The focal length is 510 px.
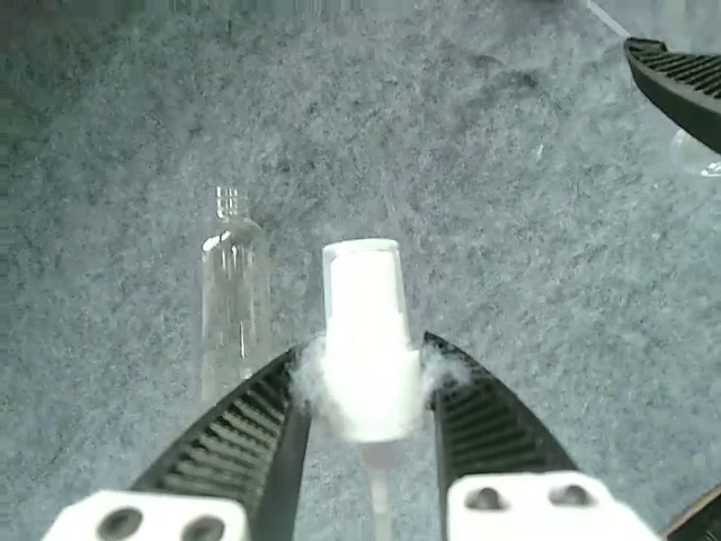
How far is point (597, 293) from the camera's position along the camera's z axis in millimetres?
257

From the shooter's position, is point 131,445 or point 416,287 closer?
point 416,287

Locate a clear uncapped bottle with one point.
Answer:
[234,287]

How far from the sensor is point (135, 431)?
12.08 inches

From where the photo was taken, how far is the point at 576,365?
0.262 meters

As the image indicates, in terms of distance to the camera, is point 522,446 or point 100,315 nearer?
point 522,446

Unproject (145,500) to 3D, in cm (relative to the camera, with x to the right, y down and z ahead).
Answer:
(-3.1, 3.3, 7.4)

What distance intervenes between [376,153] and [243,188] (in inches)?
3.03

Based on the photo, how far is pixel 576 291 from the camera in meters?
0.259

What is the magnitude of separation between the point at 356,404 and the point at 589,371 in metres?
0.199

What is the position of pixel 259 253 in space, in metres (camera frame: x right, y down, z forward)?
(-0.057, -0.010, 0.285)

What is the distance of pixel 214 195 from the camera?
287 millimetres

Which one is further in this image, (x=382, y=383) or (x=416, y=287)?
(x=416, y=287)

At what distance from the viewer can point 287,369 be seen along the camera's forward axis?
0.115 meters

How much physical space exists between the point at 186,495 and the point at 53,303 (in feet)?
0.927

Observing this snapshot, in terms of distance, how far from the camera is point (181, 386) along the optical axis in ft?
0.981

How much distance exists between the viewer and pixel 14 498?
1.071 feet

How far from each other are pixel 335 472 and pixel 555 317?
0.148 m
